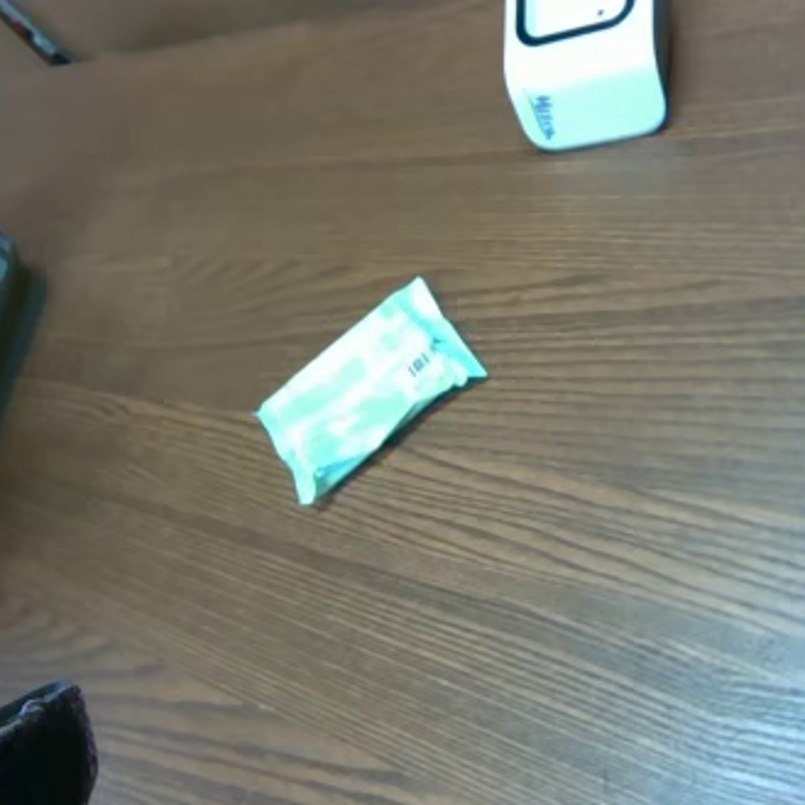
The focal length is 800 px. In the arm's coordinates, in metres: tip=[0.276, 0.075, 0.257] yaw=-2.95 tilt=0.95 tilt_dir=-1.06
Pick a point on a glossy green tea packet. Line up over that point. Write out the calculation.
Glossy green tea packet: pixel (397, 358)
Going straight down, the gripper lands at: (742, 795)
Offset right in the image ≈ -0.158 m
Offset up in the image ≈ 0.234 m
Image right, in the arm's axes = (cos(yaw), sin(yaw)) = (cos(-2.95), sin(-2.95)) = (-0.982, -0.190)
Image up, in the arm's axes = (-sin(yaw), cos(yaw)) = (0.190, -0.982)
Move = offset right × image right + offset up × image up = -0.158 × (-0.982, -0.190) + 0.234 × (0.190, -0.982) = (0.200, -0.200) m
Target = tip + move = (0.276, 0.075) + (0.200, -0.200) = (0.476, -0.125) m
Distance to move = √(0.200² + (-0.200)²) = 0.283 m
Lined up before moving (within 0.02 m)? 0.283 ≥ 0.02, so no
